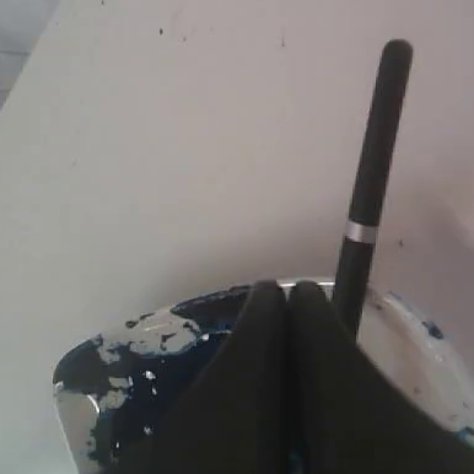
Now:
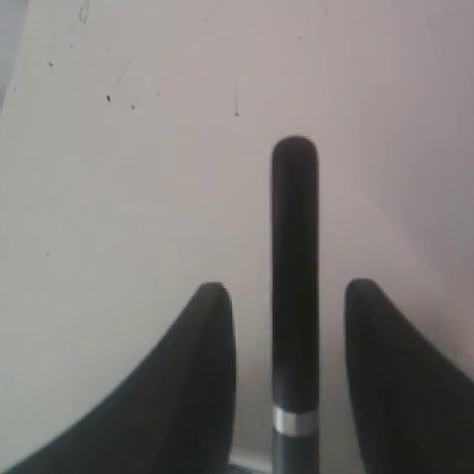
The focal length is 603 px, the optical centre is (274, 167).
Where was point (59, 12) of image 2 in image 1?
out of view
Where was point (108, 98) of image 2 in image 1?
[161, 32]
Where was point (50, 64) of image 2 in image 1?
[103, 3]
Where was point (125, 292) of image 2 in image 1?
[157, 192]
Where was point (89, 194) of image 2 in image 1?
[129, 112]
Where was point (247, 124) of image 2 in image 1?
[292, 52]
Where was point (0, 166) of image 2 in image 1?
[28, 91]
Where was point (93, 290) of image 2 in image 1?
[122, 193]
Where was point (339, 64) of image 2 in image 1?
[374, 9]
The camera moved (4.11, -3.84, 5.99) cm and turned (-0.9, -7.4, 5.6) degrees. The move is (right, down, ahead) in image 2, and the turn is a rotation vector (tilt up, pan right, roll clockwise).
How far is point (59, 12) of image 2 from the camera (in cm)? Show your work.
Same point in image 1: out of view, so can't triangulate
Depth ≈ 25.3 cm
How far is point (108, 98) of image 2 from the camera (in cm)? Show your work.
Same point in image 1: (161, 32)
Lens distortion: small
Corrected for the turn = (161, 32) rotated by (0.9, 7.4, -5.6) degrees = (227, 32)
Shift in x = 227 - 108 = 119 px
Pixels from centre = 227 - 274 = -47 px
Depth = (focal length * move right - pixels from centre * move ahead) / shift = (603 * 4.11 - (-47) * 5.99) / 119 = (2478.33 - (-281.53)) / 119 = 2759.86 / 119 = 23.2 cm
